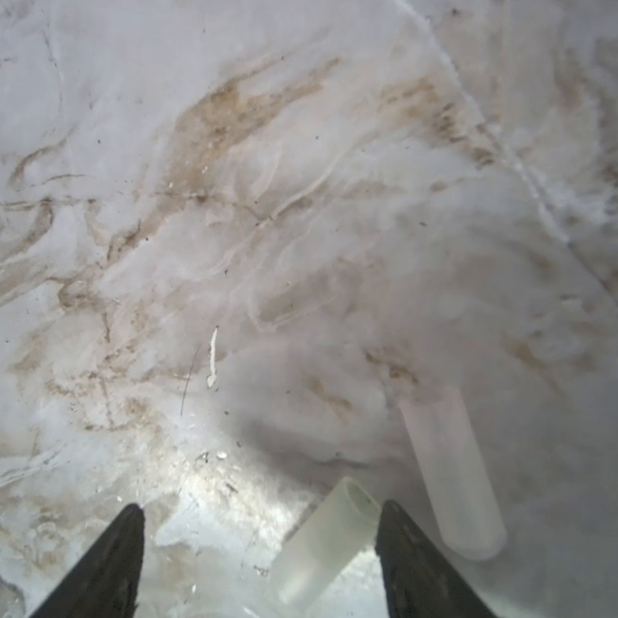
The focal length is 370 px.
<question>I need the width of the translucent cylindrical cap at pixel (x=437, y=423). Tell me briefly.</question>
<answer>Around 1.6 cm across.</answer>
